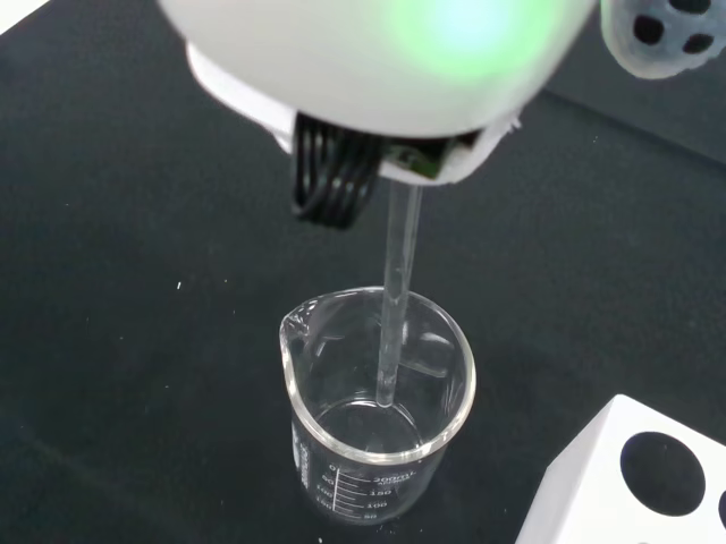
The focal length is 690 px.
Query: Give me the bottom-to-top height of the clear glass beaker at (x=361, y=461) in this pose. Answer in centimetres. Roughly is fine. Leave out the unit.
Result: 10
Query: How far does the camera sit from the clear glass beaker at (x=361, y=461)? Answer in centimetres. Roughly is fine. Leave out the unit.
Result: 23
